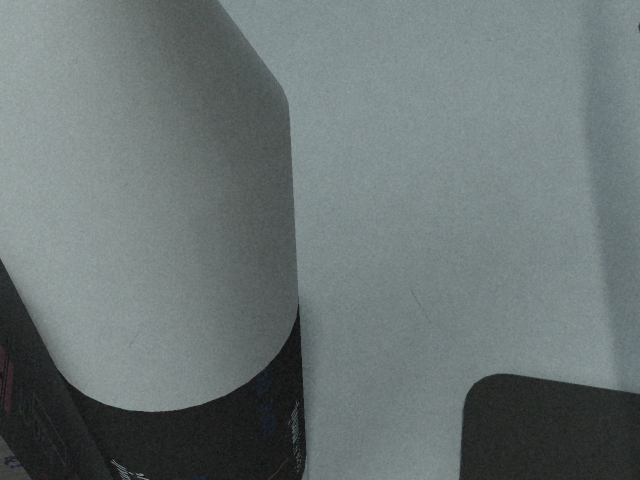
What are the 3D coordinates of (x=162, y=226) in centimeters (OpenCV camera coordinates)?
(-3.6, -0.3, 15.5)

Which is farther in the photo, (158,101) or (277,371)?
(277,371)

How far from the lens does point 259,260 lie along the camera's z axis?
185mm

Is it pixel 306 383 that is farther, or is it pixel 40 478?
pixel 306 383

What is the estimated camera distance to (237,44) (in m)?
0.166

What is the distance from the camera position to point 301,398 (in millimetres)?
273

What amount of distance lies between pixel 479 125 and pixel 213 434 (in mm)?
415

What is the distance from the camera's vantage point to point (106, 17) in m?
0.139

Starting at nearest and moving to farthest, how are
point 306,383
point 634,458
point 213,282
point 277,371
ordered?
point 213,282 → point 277,371 → point 634,458 → point 306,383

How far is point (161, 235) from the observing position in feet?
0.513

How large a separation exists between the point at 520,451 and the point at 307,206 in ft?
0.754

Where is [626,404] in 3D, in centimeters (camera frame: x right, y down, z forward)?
(16.8, 9.0, 37.1)

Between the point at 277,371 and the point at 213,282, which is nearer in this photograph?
the point at 213,282

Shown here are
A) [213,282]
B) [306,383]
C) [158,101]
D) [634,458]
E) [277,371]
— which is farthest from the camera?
[306,383]

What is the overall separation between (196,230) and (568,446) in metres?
0.274

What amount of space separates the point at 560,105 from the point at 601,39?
13.1cm

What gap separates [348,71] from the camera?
0.627 meters

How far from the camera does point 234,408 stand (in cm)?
22.0

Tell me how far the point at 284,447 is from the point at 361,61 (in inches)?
17.81

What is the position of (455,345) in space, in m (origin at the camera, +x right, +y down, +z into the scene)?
(0.083, 0.064, 0.411)

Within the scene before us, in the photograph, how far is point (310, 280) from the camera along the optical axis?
44.9 cm

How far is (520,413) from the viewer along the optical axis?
14.48 inches

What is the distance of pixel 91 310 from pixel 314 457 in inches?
8.67
